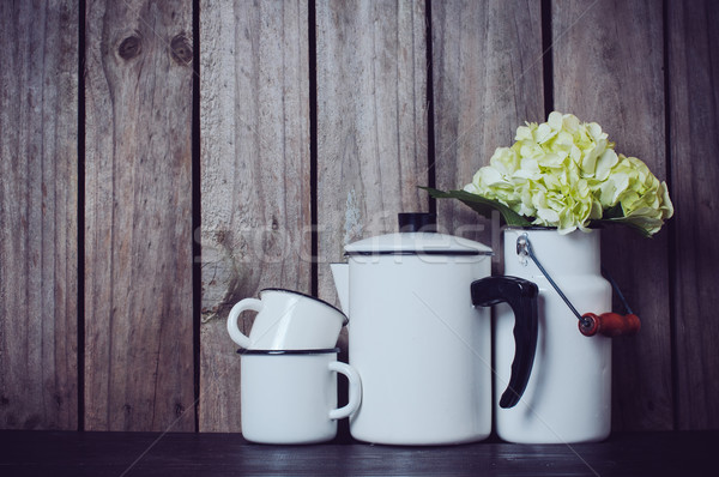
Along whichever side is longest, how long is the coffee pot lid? 12.3 cm.
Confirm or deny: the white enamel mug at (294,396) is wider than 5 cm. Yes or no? Yes.
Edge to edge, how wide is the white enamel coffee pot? 15.9 cm.
